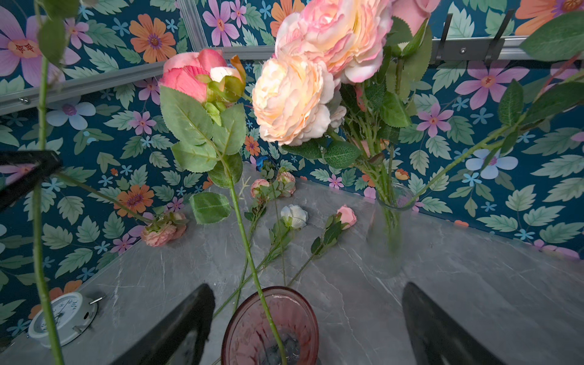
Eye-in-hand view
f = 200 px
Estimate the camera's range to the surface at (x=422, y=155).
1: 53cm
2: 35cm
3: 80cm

1: 53cm

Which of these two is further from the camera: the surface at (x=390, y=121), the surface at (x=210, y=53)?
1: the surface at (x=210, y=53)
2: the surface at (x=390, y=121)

2: the surface at (x=390, y=121)

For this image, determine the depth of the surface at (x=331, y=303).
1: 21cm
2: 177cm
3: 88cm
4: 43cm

4: 43cm

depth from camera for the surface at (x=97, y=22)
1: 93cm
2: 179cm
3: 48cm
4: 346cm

3: 48cm

